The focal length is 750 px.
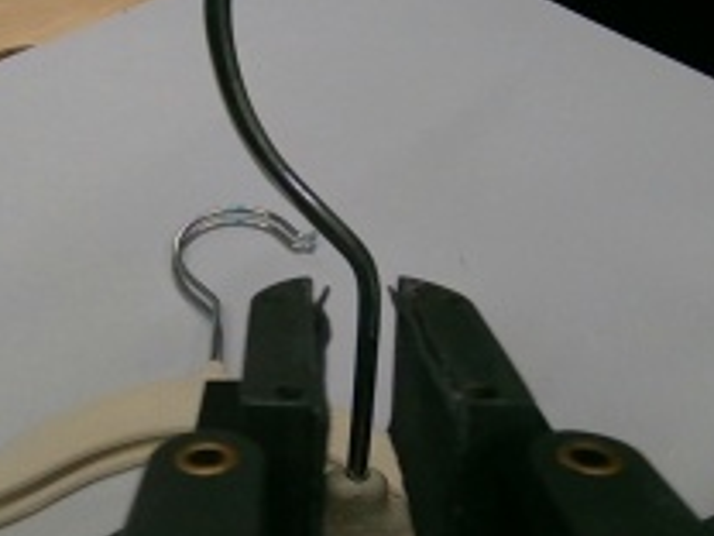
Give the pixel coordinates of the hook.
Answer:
(262, 146)

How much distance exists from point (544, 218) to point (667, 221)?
0.054m

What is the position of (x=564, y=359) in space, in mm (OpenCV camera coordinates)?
(71, 32, 265)

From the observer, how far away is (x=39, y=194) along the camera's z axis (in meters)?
0.278

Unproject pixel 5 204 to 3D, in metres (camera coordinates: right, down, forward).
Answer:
(-0.134, -0.024, 0.271)

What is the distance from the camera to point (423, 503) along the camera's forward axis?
8.5 centimetres

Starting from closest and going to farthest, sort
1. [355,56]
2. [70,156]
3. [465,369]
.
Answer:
[465,369] → [70,156] → [355,56]

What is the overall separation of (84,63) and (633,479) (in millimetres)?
327

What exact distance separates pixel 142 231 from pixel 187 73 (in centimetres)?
10.4

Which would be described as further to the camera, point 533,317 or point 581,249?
point 581,249

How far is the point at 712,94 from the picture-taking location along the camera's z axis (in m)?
0.398

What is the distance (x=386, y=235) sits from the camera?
0.293 m

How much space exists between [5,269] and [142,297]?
0.164 feet

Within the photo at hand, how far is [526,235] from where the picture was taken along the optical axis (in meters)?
0.306

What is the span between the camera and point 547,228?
0.311m

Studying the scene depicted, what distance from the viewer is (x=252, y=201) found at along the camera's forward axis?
11.58 inches

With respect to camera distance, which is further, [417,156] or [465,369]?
[417,156]

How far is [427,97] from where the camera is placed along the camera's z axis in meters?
0.360
